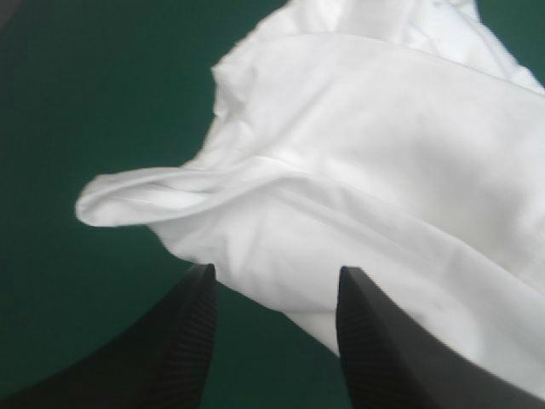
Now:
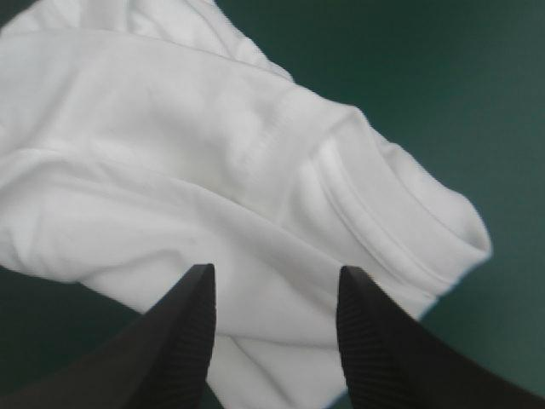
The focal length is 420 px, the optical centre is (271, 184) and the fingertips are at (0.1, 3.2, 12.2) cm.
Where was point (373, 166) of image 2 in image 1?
out of view
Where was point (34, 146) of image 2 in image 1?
[269, 154]
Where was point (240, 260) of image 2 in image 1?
[499, 344]
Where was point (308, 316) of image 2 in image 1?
out of view
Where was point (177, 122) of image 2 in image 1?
[449, 157]
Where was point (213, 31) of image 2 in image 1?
[493, 55]
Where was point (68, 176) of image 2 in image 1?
[299, 195]
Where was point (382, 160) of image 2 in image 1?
out of view
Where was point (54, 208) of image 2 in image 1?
[274, 225]
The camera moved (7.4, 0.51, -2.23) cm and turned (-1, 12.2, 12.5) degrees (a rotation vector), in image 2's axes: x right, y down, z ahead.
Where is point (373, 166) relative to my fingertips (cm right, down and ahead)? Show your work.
Same point in image 1: out of view, so can't triangulate
Depth ≈ 18.5 cm
Right of the camera = (x - centre x) · depth / focal length = (373 - 271) · 18.5 / 420 = 4.5 cm
Down from the camera = (y - centre y) · depth / focal length = (166 - 184) · 18.5 / 420 = -0.8 cm
From the fingertips = (right, down, depth) - fingertips = (4.5, -0.8, 18.5) - (0.1, 3.2, 12.2) = (4.4, -4.0, 6.3) cm
Would the fingertips close on that exact spot? no
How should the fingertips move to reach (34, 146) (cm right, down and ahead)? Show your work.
Same point in image 1: (269, 154)
Lens distortion: small
Without the rotation = (269, 154) rotated by (1, -12.2, -12.5) degrees = (171, 157)
Disparity in x = 171 - 34 = 137 px
Pixels from centre = 171 - 271 = -100 px
Depth = (focal length · move right - pixels from centre · move ahead) / disparity = (420 · 7.4 - (-100) · (-2.23)) / 137 = (3108 - 223) / 137 = 2885 / 137 = 21.1 cm
Right of the camera = (x - centre x) · depth / focal length = (34 - 271) · 21.1 / 420 = -11.9 cm
Down from the camera = (y - centre y) · depth / focal length = (146 - 184) · 21.1 / 420 = -1.9 cm
From the fingertips = (right, down, depth) - fingertips = (-11.9, -1.9, 21.1) - (0.1, 3.2, 12.2) = (-12.0, -5.1, 8.9) cm
Would the fingertips close on that exact spot? no
